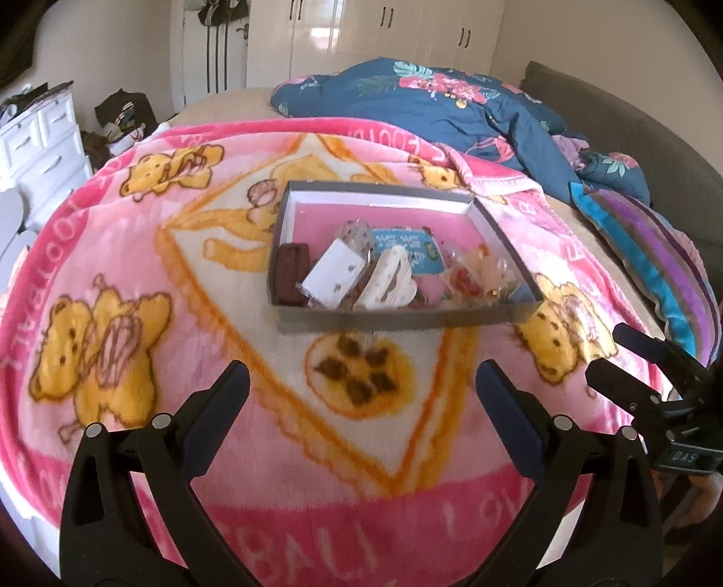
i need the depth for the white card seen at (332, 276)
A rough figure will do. 10 inches
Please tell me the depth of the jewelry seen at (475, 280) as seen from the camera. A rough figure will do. 11 inches
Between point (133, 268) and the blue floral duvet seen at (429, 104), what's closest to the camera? point (133, 268)
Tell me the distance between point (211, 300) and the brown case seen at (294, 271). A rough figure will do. 4 inches
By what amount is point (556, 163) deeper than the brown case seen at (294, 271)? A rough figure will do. 12 inches
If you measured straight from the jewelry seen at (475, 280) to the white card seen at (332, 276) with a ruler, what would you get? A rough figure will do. 6 inches
